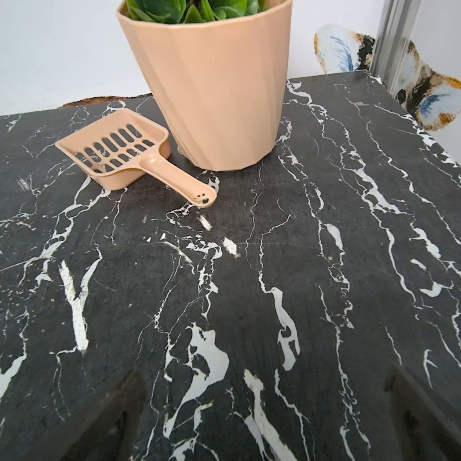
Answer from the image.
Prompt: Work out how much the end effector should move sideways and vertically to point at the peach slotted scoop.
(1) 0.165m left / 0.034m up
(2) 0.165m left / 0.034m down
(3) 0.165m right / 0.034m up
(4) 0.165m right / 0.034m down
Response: 1

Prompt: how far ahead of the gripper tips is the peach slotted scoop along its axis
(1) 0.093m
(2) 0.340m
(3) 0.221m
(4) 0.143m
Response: 3

